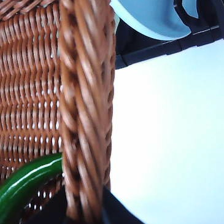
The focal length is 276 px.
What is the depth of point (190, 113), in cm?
37.8
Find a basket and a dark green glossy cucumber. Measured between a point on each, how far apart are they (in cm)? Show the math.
Basket: pixel (85, 91), depth ≈ 9.6 cm
Dark green glossy cucumber: pixel (14, 195), depth ≈ 14.9 cm
Difference in the image plane ≈ 6.1 cm
Depth difference = 14.9 - 9.6 = 5.3 cm
Straight-line distance = sqrt(difference in the image plane^2 + depth difference^2) = sqrt(6.1^2 + 5.3^2) = 8.1 cm
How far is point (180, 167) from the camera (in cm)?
35.4
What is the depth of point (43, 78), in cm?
18.5
